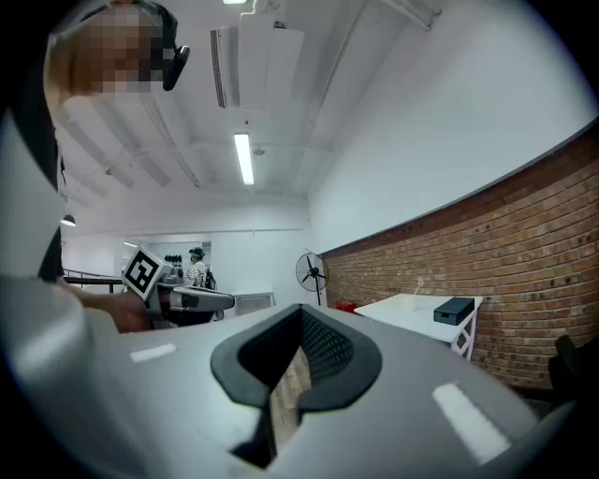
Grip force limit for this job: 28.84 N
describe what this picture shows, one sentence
A fisheye view over a grey gripper body in a white-walled room with a brick lower wall, a white table with a dark box on it, a standing fan, and people to the left.
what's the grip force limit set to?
The grip force limit is 28.84 N.
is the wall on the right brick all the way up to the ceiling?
No, the upper part is white.
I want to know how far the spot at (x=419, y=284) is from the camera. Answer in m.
Approx. 1.05 meters
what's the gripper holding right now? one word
Nothing
